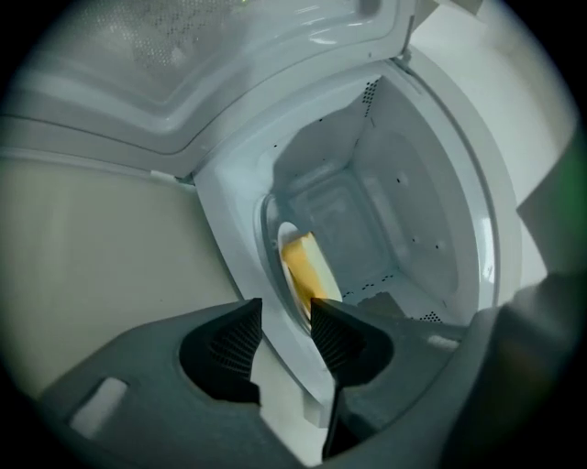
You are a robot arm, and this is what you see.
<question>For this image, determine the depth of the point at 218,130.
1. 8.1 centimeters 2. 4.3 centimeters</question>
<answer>1.</answer>
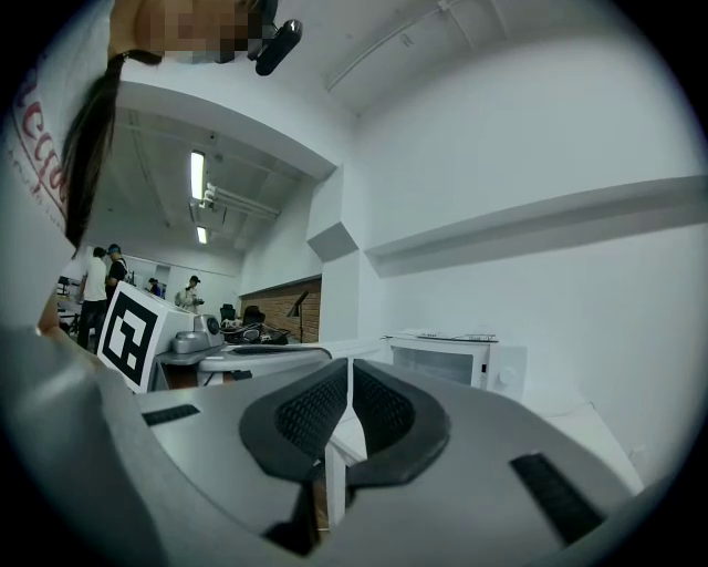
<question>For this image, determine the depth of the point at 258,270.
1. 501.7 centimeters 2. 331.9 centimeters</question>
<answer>2.</answer>
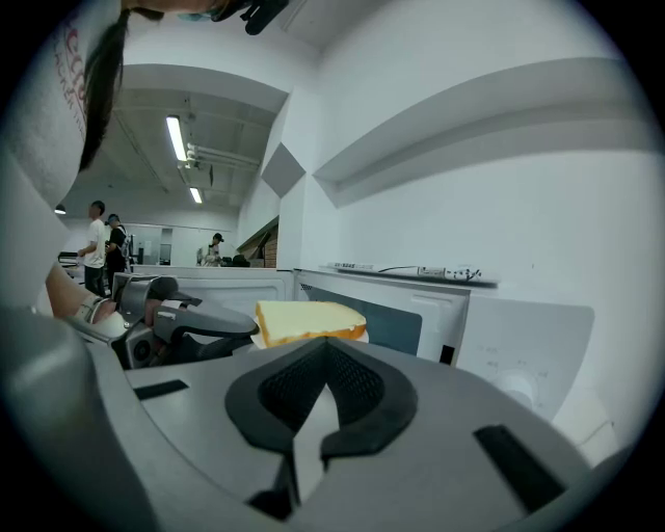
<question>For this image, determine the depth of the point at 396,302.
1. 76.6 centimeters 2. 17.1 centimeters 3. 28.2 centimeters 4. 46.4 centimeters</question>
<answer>2.</answer>
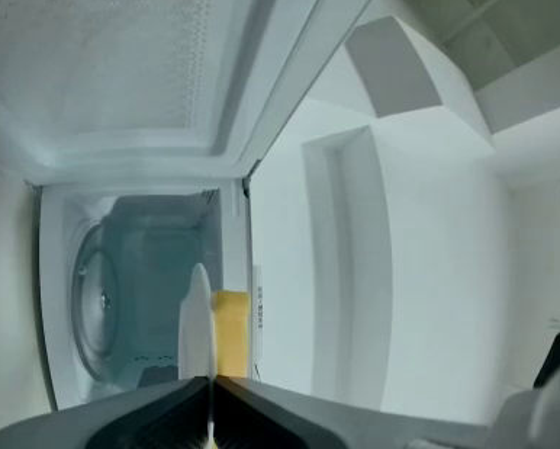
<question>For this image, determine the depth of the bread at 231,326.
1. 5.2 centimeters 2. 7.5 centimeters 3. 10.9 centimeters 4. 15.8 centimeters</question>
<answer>3.</answer>
